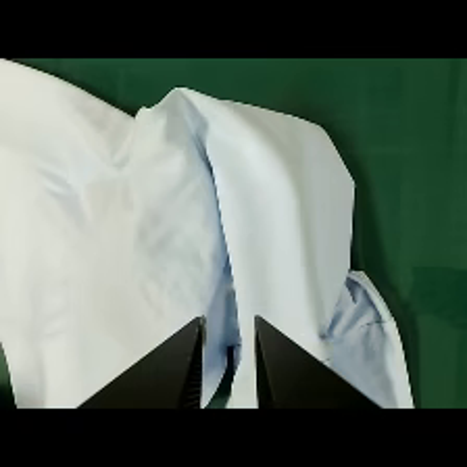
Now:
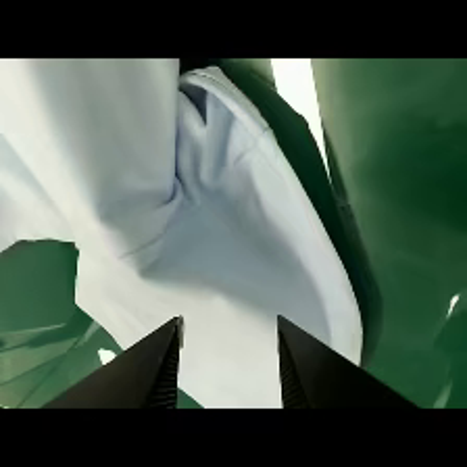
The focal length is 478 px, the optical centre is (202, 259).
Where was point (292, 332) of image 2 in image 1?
on the gripper
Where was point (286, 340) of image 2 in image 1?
on the gripper
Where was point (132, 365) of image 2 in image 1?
on the gripper
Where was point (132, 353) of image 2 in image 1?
on the gripper
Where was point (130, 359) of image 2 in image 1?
on the gripper
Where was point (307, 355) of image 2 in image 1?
on the gripper
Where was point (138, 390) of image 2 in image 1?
on the gripper
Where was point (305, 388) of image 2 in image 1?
on the gripper
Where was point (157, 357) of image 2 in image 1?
on the gripper
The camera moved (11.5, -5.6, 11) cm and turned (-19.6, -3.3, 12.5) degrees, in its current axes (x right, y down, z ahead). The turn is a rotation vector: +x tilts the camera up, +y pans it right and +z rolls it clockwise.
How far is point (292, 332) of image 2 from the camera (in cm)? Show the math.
In image 1: it moves with the camera, so can't triangulate
Estimated depth ~ 15.8 cm
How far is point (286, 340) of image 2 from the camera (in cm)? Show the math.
In image 1: it moves with the camera, so can't triangulate
Estimated depth ~ 15.8 cm
